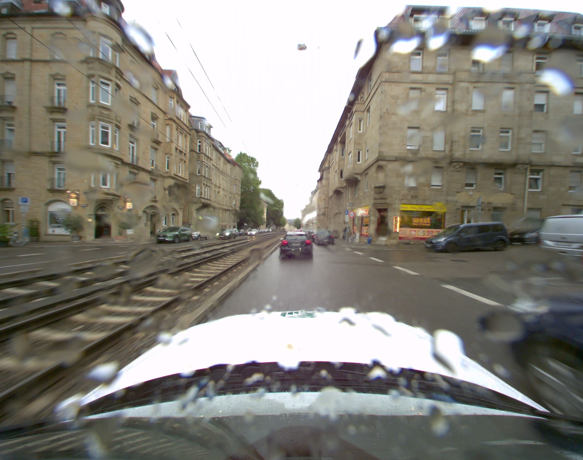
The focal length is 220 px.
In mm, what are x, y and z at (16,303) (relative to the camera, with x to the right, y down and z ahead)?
(-5491, 1452, 4283)

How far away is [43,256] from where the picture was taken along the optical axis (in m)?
10.7

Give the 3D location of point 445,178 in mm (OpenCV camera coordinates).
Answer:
(12552, -4178, 18257)

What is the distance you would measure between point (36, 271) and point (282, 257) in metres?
8.51

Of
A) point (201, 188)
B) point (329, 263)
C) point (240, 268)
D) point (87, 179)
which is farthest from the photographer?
point (201, 188)

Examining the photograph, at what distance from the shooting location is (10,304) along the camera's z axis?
417cm

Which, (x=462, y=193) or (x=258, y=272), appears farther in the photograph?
(x=462, y=193)

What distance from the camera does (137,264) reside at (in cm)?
911

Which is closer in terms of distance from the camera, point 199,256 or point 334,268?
point 334,268

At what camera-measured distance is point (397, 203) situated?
1825 centimetres

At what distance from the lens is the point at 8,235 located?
15165mm

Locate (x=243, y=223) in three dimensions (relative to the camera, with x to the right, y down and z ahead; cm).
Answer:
(-1781, -173, 7490)

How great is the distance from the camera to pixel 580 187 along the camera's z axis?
18.3 meters

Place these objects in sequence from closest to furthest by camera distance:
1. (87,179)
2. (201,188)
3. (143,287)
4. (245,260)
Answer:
(143,287) < (245,260) < (87,179) < (201,188)

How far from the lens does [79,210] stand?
723 inches

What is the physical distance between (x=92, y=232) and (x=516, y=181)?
36.1 meters

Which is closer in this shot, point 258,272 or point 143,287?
point 143,287

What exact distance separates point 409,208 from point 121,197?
25.8m

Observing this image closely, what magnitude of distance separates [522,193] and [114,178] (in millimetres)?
34984

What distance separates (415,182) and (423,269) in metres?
13.0

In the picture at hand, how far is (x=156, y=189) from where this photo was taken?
82.5 feet

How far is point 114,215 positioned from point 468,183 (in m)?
31.2

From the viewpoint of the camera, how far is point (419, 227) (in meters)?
19.6
